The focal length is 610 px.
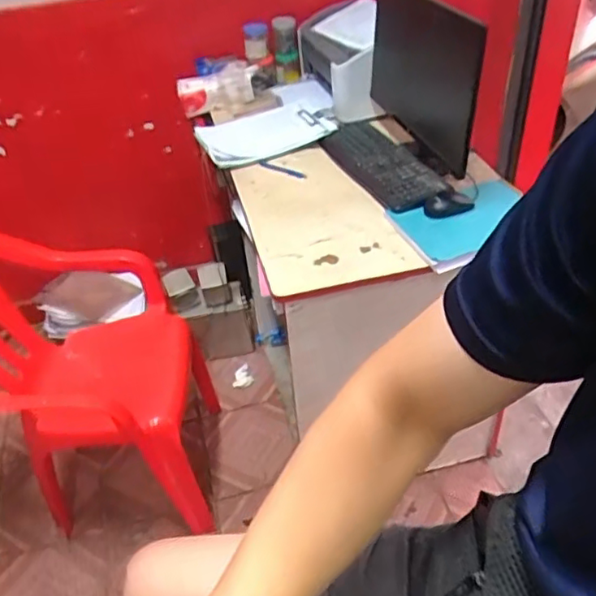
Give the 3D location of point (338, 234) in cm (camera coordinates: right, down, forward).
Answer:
(8.3, -13.2, 125.7)

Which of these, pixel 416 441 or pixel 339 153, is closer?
pixel 416 441

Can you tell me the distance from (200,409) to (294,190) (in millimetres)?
830

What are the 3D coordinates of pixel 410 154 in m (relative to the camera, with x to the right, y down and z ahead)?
(0.268, -0.342, 1.443)

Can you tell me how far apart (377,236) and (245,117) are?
667 millimetres

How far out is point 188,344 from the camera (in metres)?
1.624

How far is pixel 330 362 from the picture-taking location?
124.5cm

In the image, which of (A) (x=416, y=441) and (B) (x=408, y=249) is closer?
(A) (x=416, y=441)

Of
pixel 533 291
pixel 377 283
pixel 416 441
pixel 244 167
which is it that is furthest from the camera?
pixel 244 167

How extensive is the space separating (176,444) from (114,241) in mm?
1361

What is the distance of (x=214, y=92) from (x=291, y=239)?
72.3 cm

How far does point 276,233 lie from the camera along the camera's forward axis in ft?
4.147

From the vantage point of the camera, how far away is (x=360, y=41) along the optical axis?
159.6cm

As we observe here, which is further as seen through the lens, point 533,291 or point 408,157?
point 408,157

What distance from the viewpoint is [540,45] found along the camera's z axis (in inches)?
64.01

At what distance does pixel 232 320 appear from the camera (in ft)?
6.598

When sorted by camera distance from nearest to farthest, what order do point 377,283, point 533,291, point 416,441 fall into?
1. point 533,291
2. point 416,441
3. point 377,283

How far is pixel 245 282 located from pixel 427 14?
958mm

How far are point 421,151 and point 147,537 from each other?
1175 mm

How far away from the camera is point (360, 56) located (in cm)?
153.4

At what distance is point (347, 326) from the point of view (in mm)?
1197

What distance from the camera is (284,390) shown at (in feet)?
6.340

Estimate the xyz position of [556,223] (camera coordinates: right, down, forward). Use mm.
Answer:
(125, -36, 292)
